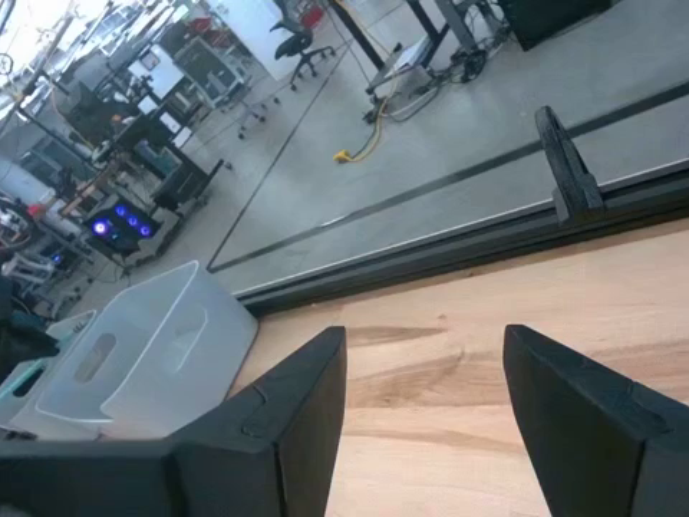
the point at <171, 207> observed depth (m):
3.92
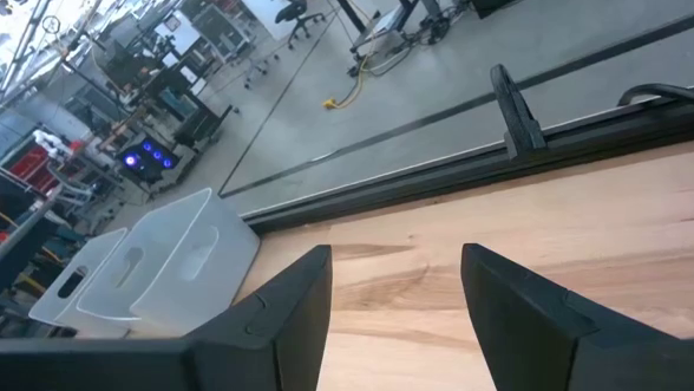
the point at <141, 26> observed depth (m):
3.70
